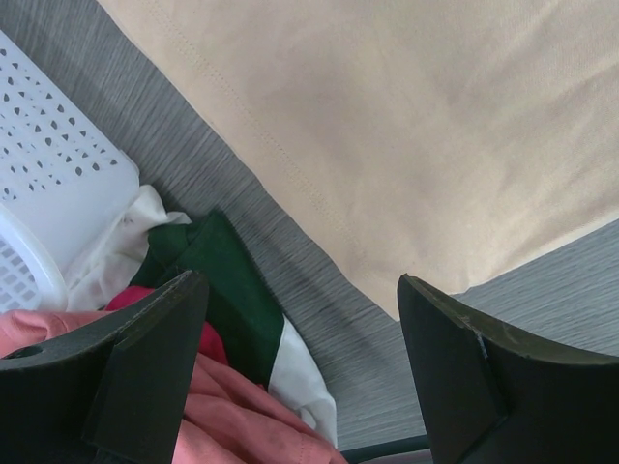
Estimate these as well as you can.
To back away from the red cloth at 211,343, should the gripper move toward the right or left side of the image? Format: JSON
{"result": "right"}

Which way should the camera pan to push the red cloth at 211,343 out of the frame as quickly as possible: left or right? Format: JSON
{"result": "right"}

